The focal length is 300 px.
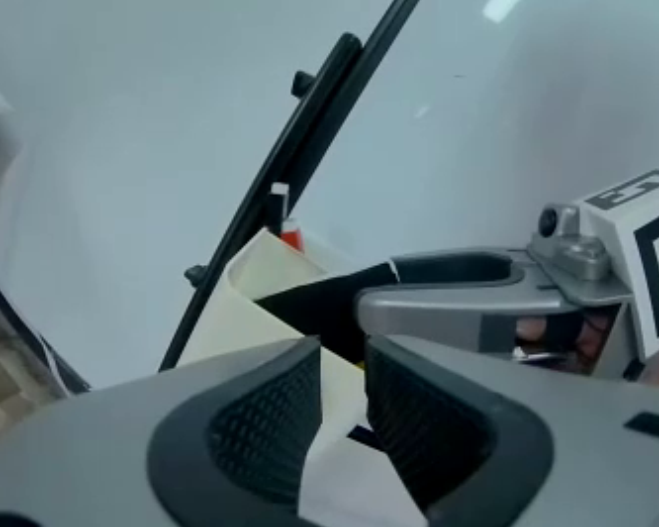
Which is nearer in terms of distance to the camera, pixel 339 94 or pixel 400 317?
pixel 400 317

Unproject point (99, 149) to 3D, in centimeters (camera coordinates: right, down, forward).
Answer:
(-24.8, -10.9, 25.9)

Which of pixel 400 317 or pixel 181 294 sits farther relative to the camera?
pixel 181 294

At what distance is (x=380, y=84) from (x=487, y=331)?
0.209 m

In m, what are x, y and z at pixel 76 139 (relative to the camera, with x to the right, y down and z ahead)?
(-0.288, -0.123, 0.259)

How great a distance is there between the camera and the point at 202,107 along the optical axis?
0.788 ft

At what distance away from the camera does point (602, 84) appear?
0.198m

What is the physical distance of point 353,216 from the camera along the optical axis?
255 mm

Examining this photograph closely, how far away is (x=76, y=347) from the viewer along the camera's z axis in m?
0.322

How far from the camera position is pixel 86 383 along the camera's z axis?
329mm

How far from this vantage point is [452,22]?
0.202m

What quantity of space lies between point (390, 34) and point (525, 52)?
0.132 meters

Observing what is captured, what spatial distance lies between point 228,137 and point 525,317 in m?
0.259

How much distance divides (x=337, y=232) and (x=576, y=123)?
25.4cm

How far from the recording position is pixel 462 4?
19.5cm

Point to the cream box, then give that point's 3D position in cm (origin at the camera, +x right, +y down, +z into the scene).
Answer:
[234, 314], at (-5.2, 2.9, 16.6)

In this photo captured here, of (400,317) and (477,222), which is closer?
(400,317)

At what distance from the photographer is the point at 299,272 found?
0.212 m
